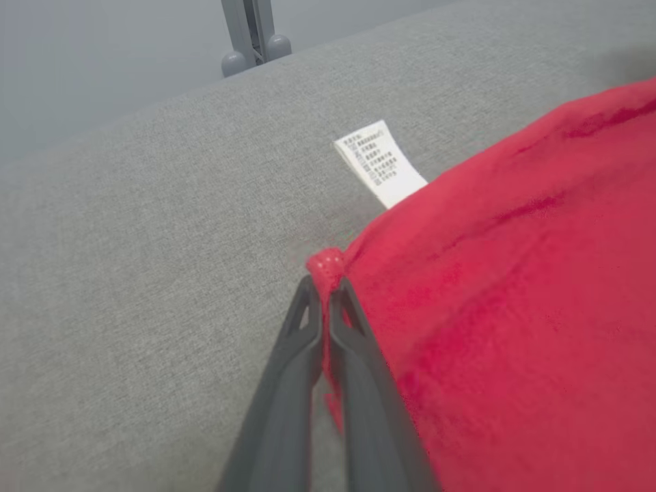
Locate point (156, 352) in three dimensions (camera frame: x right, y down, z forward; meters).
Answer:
(-0.077, 0.048, 0.151)

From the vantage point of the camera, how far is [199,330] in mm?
155

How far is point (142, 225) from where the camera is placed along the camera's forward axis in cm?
19.1

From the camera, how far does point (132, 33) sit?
1.338ft

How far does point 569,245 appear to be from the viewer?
0.503 ft

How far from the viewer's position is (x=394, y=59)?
26.6 cm

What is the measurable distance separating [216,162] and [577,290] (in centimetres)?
20.5

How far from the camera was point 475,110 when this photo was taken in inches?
8.70

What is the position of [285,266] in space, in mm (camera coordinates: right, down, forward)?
(-21, 10, 170)

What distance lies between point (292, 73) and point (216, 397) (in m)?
0.24

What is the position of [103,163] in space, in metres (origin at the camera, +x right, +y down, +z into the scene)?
(-0.152, -0.056, 0.225)

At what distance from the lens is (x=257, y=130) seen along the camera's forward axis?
229 mm

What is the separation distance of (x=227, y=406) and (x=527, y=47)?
33.1 cm

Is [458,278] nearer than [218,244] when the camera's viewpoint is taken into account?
Yes

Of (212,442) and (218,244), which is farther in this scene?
(218,244)

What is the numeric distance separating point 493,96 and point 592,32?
15.6cm

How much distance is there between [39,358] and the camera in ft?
0.50

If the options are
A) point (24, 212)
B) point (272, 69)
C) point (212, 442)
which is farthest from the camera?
point (272, 69)

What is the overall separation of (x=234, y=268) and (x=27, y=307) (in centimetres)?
10.7

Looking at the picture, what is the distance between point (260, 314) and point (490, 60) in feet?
0.83

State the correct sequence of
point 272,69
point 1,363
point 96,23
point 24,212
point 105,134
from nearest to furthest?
point 1,363 → point 24,212 → point 105,134 → point 272,69 → point 96,23

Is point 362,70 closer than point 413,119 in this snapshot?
No

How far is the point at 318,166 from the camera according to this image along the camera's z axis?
0.672 ft
